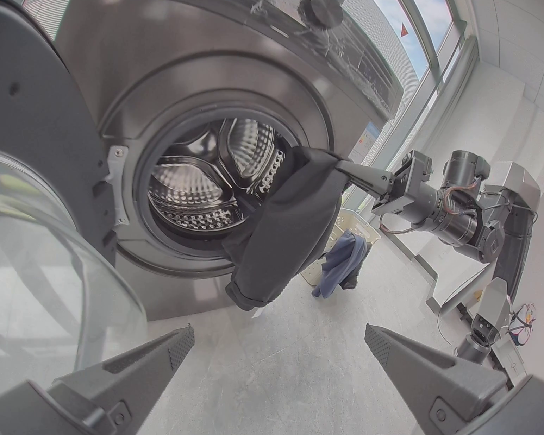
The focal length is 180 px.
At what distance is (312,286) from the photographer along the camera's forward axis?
905 millimetres

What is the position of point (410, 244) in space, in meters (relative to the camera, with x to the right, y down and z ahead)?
(1.758, 0.300, 1.946)

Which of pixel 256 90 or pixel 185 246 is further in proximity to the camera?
pixel 185 246

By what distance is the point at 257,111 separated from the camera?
24.9cm

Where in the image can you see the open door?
(14,200)

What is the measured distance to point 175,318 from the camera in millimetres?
498

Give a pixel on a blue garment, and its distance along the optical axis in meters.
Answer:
[340, 263], 0.722 meters

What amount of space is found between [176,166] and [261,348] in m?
0.67

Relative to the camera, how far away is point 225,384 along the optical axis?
396 millimetres

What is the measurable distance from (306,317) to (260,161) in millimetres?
685

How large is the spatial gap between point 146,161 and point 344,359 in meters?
0.91

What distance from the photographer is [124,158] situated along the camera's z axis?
0.659 ft

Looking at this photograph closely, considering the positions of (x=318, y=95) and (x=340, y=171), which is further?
(x=318, y=95)

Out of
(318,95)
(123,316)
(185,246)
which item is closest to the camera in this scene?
(123,316)

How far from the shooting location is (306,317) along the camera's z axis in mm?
726

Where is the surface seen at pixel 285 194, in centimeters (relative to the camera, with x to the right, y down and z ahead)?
(1.7, -2.9, 22.9)

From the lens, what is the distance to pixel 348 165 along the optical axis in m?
0.22

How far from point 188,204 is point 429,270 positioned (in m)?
2.72

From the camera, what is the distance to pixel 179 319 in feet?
1.66
